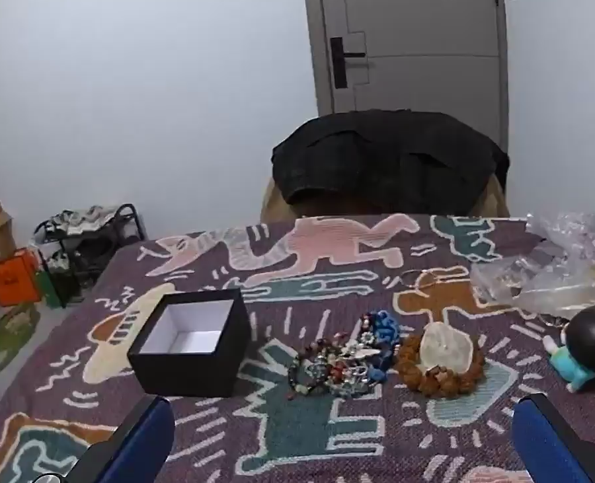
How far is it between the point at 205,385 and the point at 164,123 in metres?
1.77

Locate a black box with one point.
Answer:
(194,353)

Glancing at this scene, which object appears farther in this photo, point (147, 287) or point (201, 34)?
point (201, 34)

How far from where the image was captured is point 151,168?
2.00m

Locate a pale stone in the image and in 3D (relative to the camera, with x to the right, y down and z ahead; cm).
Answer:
(443,347), at (14.0, 10.1, 36.6)

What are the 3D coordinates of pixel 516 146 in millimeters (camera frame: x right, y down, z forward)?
(978, -457, 1628)

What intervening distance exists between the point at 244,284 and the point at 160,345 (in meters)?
0.17

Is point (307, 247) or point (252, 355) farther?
point (307, 247)

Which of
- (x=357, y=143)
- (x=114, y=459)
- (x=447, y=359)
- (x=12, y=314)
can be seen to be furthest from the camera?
(x=12, y=314)

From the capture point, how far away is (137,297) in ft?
2.00

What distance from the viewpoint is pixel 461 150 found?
77.7 centimetres

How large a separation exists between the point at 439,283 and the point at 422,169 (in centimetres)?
34.6

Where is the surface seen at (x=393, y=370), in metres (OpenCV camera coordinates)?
(0.096, 0.130, 0.389)

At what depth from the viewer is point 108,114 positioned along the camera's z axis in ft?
6.18

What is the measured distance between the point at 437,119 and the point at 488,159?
14.3cm

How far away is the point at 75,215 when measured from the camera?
1970mm

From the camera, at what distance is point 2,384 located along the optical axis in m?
1.58

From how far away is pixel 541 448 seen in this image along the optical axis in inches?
3.09

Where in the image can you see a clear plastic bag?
[594,263]

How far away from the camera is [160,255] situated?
723 millimetres
